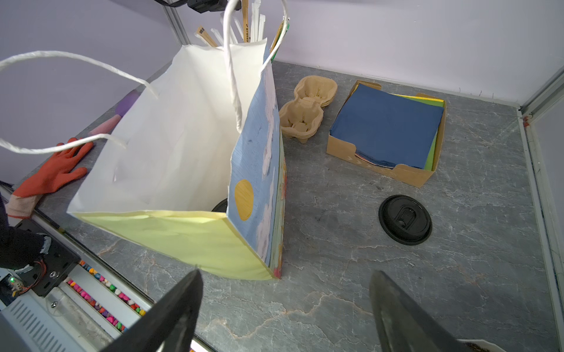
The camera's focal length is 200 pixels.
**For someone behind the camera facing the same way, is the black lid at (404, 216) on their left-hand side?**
no

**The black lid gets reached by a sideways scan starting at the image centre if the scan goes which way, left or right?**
right

